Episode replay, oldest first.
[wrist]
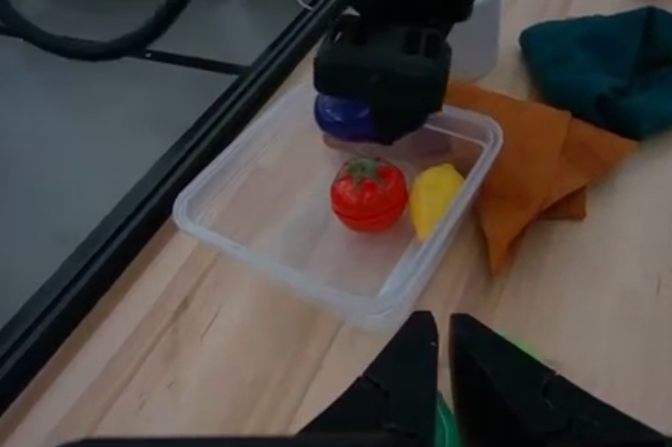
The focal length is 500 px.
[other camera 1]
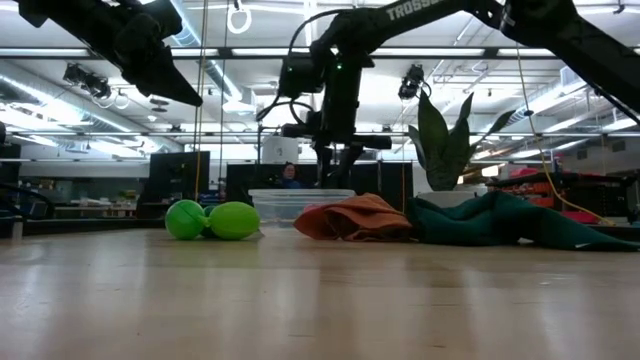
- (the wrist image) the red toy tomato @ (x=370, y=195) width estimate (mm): 52
